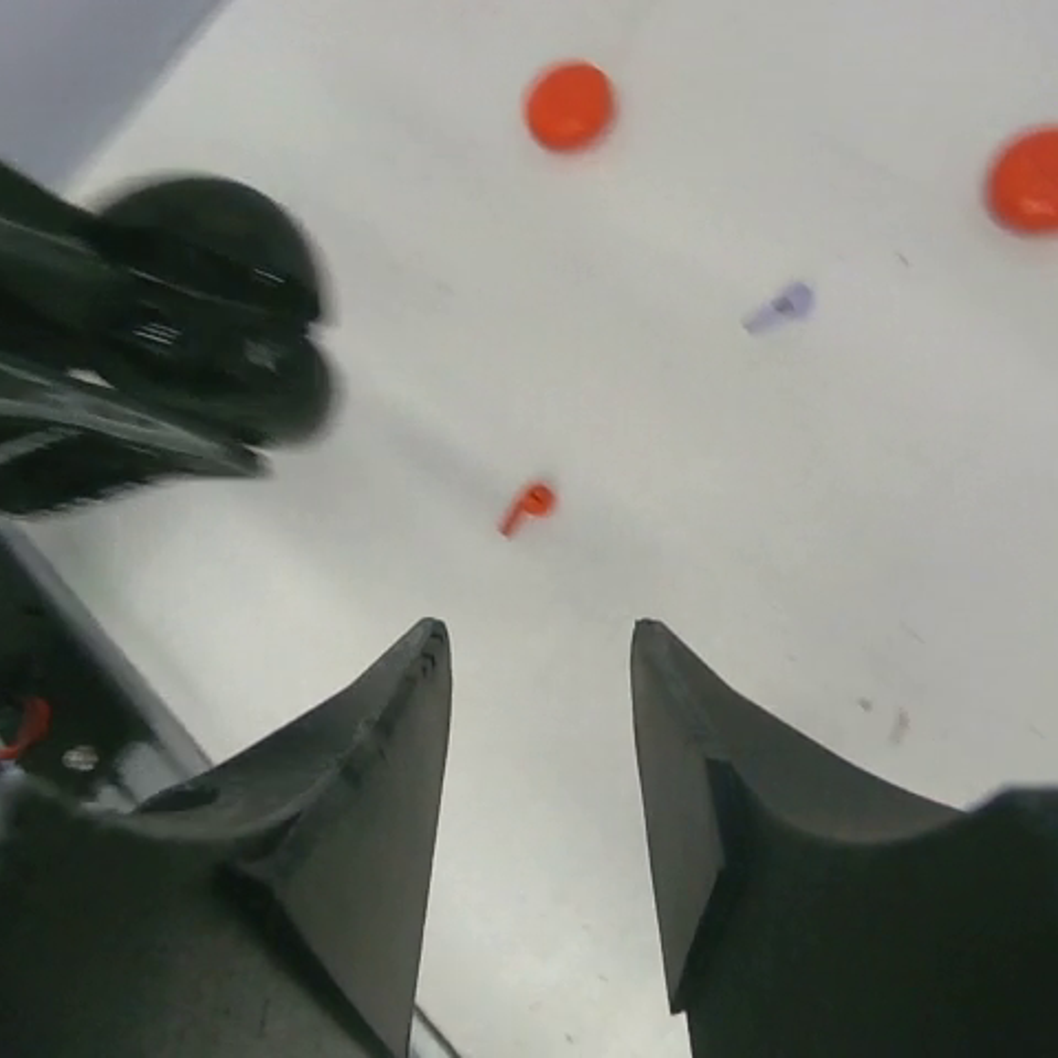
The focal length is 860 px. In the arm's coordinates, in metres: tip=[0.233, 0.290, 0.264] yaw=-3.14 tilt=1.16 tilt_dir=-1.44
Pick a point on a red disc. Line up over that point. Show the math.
Red disc: pixel (1048, 177)
Where the gripper would land: (704, 713)
Error right in the image ≈ 0.163 m
Error up in the image ≈ 0.229 m
Image right, in the arm's axes = (cos(yaw), sin(yaw)) = (cos(-3.14), sin(-3.14)) = (-1.000, -0.002)
Image up, in the arm's axes = (-sin(yaw), cos(yaw)) = (0.002, -1.000)
Move = error right × image right + error up × image up = 0.163 × (-1.000, -0.002) + 0.229 × (0.002, -1.000) = (-0.163, -0.229) m
New position = tip + move = (0.233, 0.290) + (-0.163, -0.229) = (0.070, 0.061) m
Distance to move = √((-0.163)² + (-0.229)²) = 0.281 m
Already lined up (within 0.02 m)? 0.281 ≥ 0.02, so no
